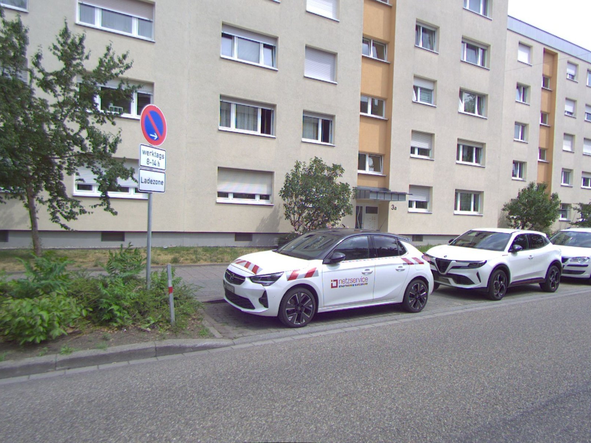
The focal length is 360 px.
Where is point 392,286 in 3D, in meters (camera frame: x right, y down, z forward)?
(1.70, 1.10, 6.46)

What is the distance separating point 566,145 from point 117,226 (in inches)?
1382

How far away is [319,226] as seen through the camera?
44.3ft

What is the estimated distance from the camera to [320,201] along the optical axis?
542 inches

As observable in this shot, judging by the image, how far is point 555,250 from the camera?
9996 millimetres

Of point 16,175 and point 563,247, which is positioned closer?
point 16,175

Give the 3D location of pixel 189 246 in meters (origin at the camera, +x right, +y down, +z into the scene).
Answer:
(-3.79, 0.86, 12.90)

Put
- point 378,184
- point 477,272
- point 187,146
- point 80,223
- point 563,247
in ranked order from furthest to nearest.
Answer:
point 378,184, point 187,146, point 80,223, point 563,247, point 477,272

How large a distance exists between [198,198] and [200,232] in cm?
129

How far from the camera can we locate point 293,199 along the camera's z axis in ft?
52.5

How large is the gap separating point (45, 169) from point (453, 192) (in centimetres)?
2009

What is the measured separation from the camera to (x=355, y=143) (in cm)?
1763

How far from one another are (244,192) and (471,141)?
47.5ft

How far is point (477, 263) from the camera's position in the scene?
8.01 meters

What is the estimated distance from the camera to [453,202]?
21.6m

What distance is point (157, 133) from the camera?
18.8 ft

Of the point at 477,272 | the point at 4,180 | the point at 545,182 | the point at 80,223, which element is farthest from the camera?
the point at 545,182

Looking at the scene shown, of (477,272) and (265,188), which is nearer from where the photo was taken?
(477,272)

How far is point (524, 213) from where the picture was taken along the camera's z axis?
81.4 ft

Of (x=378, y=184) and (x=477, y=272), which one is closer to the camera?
(x=477, y=272)

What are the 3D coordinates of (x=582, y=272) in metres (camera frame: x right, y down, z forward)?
(8.40, 1.43, 10.94)

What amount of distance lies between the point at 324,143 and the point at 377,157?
3701 millimetres

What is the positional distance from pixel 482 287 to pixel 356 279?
3.70m
